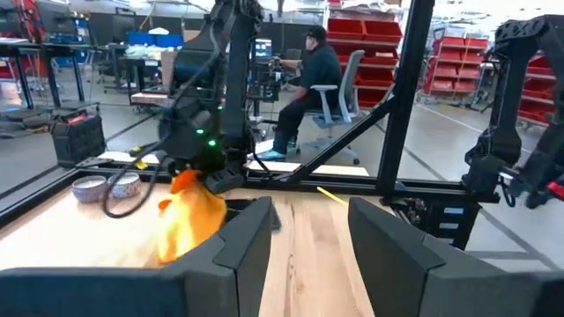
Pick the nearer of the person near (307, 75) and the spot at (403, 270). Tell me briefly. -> The spot at (403, 270) is closer to the camera.
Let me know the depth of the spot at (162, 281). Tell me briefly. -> Its depth is about 0.04m.
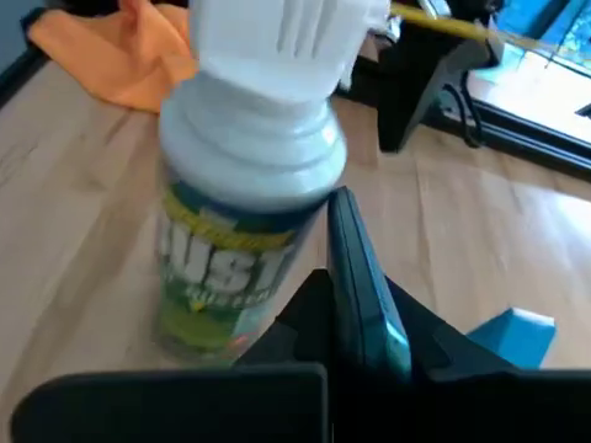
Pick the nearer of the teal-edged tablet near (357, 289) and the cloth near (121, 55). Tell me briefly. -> The teal-edged tablet is closer to the camera.
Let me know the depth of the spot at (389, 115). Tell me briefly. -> Its depth is about 0.21m.
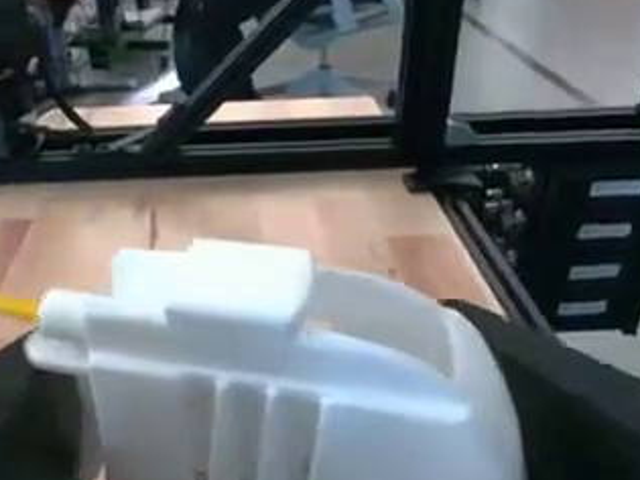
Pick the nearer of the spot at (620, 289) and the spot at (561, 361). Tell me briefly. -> The spot at (561, 361) is closer to the camera.
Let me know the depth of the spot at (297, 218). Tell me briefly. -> Its depth is about 0.52m.
